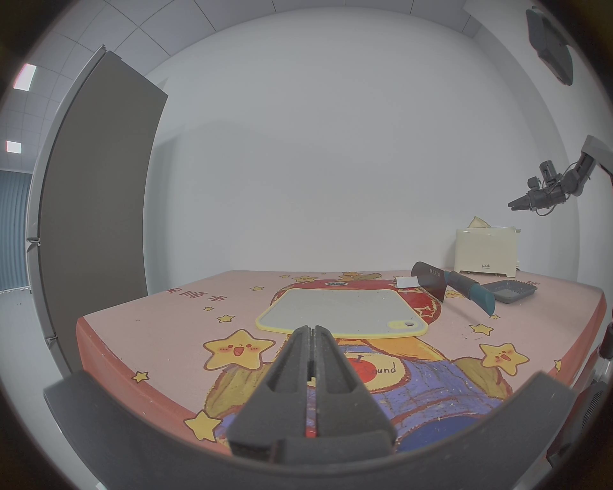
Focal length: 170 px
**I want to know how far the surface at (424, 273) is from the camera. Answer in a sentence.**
The distance between the lens and the surface at (424, 273) is 34.1cm.

